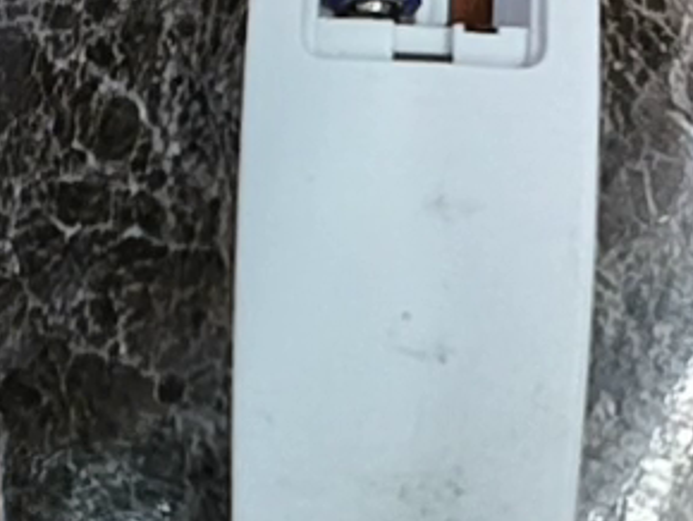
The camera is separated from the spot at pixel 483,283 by 3.0 inches.
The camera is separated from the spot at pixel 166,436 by 3.9 inches.
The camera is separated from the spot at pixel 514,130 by 3.0 inches.
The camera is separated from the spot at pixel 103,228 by 3.9 inches.
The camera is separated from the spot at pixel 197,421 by 3.9 inches.
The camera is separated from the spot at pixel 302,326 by 3.0 inches.
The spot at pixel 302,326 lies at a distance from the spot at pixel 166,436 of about 1.3 inches.
